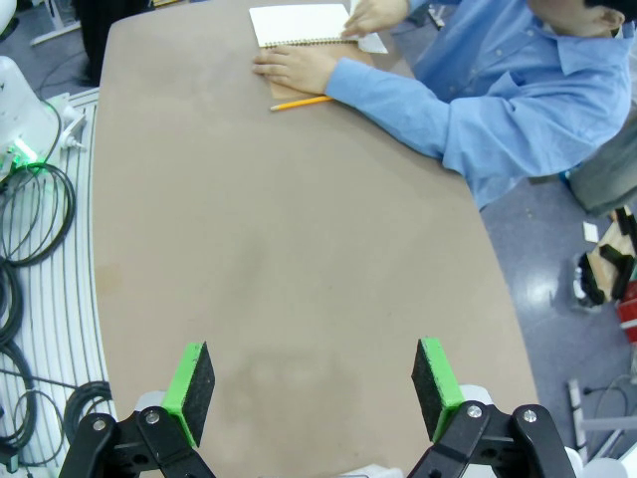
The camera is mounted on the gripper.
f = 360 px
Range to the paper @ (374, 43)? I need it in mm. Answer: It's about 658 millimeters away.
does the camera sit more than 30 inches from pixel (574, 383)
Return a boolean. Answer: True
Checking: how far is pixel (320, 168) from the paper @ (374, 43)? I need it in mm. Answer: About 344 millimeters, straight-line.
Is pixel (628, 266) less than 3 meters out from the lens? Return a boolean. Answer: True
